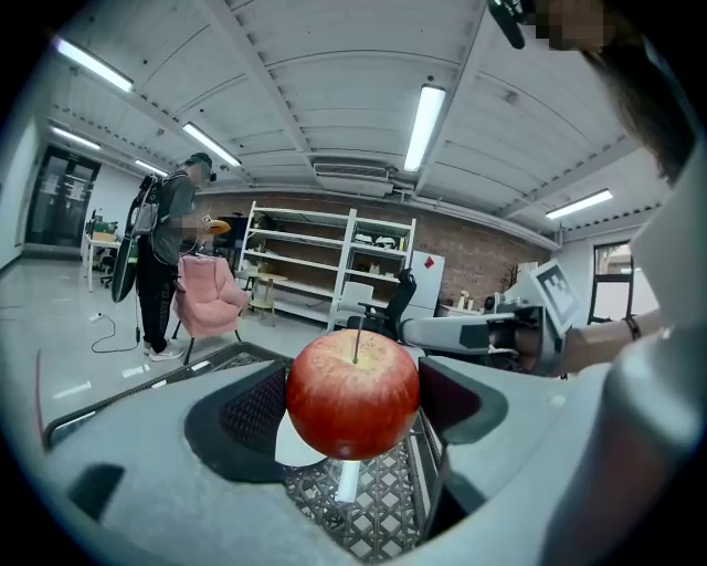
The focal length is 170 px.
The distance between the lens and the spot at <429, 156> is 75.6 inches.
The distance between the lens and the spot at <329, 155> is 94.2 inches.
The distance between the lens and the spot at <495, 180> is 81.2 inches.
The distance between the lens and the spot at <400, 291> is 76.6 inches.
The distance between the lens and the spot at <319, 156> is 99.6 inches.
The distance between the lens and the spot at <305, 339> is 86.2 inches.
